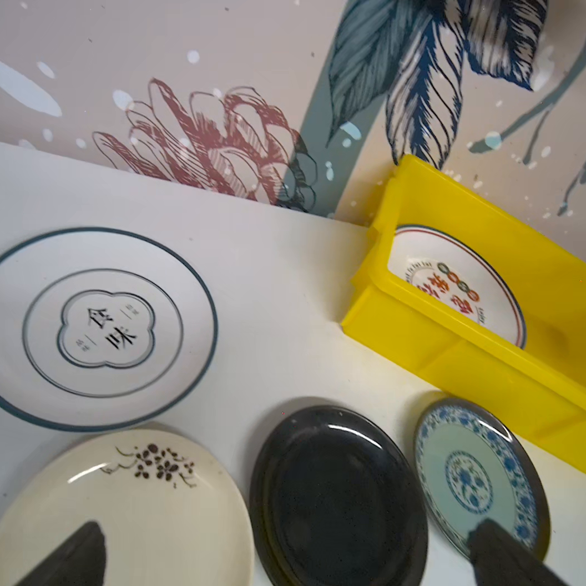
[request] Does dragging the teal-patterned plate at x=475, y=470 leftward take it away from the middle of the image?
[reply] no
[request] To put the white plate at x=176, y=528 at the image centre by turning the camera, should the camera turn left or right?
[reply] left
